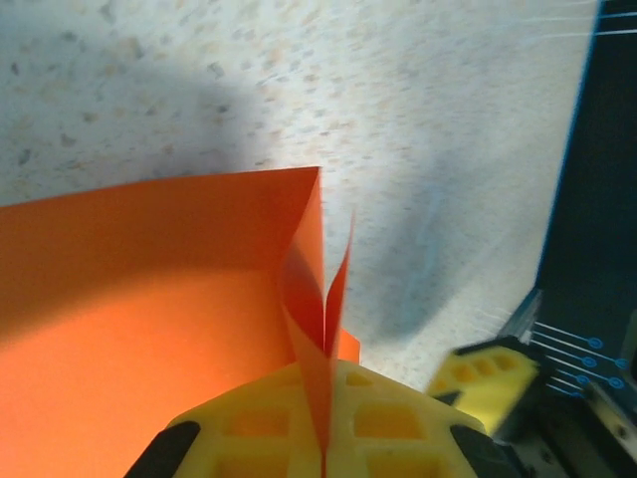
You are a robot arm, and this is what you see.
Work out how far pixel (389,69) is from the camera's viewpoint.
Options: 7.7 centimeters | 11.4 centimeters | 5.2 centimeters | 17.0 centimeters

17.0 centimeters

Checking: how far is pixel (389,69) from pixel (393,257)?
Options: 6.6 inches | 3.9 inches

3.9 inches

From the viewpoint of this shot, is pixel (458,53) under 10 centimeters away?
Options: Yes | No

No

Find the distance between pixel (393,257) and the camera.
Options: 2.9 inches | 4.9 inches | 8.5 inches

8.5 inches

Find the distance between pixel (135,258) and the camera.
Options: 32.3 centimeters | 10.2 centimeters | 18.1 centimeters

10.2 centimeters

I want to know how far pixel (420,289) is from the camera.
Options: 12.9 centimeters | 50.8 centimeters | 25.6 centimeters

25.6 centimeters

